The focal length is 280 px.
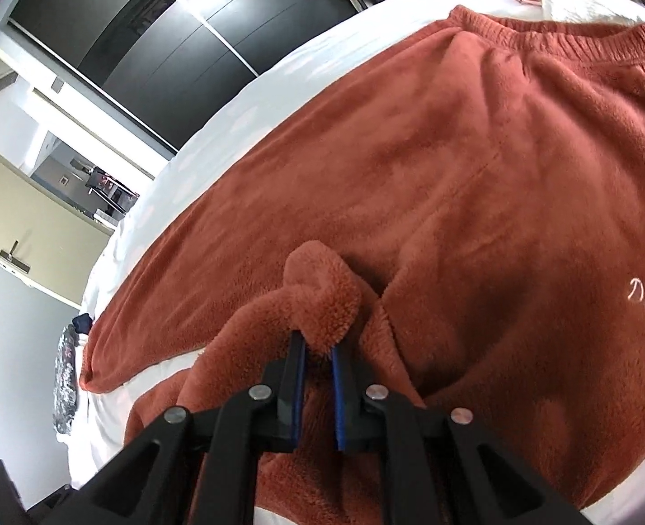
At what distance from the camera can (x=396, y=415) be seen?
70 mm

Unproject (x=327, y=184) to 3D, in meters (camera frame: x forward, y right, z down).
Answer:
(0.223, 0.004, -0.064)

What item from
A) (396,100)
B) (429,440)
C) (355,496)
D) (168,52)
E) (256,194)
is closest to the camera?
(429,440)

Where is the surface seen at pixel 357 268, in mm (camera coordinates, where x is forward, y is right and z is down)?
(168, 21, 4)

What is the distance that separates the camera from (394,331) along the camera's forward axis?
124 millimetres

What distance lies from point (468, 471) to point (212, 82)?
6.544 feet

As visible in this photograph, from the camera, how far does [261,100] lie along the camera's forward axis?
522 millimetres

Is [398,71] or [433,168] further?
[398,71]

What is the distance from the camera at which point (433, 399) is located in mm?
112

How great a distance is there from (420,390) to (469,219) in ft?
0.312

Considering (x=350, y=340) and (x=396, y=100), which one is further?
(x=396, y=100)

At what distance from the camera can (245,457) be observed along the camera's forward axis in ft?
0.179

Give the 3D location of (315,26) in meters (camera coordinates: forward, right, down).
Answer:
(1.264, -0.039, -1.469)

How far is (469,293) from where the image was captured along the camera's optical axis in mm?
125

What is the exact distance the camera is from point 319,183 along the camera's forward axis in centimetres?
22.9

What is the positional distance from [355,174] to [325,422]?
0.575ft

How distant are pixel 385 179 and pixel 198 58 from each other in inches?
72.04

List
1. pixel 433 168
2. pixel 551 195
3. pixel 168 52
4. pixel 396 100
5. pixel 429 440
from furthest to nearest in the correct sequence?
pixel 168 52 → pixel 396 100 → pixel 433 168 → pixel 551 195 → pixel 429 440

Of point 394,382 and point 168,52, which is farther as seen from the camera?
point 168,52

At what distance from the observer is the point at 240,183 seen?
30.9 cm

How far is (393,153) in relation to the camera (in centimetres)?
19.9

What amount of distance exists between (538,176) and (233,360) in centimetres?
20.0

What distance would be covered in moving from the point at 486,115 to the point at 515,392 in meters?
0.187
